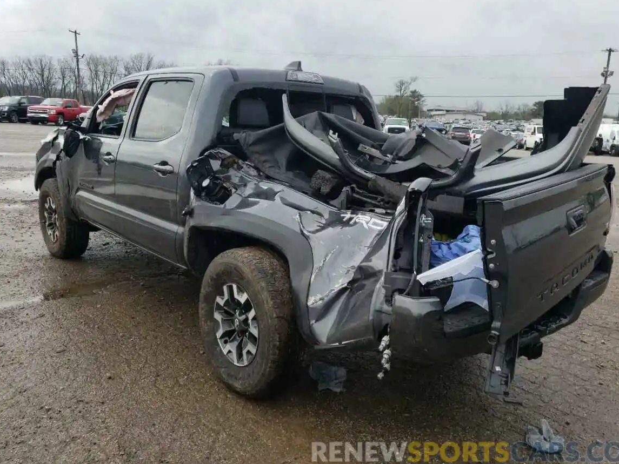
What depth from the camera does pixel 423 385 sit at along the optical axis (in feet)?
11.3

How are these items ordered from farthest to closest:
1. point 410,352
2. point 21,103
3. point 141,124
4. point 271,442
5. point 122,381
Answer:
point 21,103 → point 141,124 → point 122,381 → point 271,442 → point 410,352

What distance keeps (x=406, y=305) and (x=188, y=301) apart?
292 centimetres

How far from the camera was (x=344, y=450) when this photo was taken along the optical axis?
277 centimetres

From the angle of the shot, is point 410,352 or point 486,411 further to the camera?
point 486,411

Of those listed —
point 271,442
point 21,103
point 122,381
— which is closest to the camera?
point 271,442

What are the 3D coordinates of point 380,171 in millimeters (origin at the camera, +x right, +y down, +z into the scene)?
(410, -348, 3035)

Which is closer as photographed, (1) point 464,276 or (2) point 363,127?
(1) point 464,276

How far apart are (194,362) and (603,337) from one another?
320 centimetres

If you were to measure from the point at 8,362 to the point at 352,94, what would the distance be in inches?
134

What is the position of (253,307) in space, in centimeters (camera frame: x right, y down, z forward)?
(-31, 42, 301)

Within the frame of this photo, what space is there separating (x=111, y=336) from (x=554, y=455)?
9.98 feet

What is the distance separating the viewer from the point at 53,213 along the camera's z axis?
5838mm

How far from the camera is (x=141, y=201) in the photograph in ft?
13.7

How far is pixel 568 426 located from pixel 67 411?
284 cm

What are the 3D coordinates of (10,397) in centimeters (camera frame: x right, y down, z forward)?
(-175, 97, 315)

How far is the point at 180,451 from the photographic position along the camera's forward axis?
2711 millimetres

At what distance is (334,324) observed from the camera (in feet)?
8.73

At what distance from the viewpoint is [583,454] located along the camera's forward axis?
2779mm

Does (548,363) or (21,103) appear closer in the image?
(548,363)

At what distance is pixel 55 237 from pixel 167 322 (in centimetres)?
233

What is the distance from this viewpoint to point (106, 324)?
4222 mm

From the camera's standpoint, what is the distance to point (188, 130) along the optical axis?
12.2ft
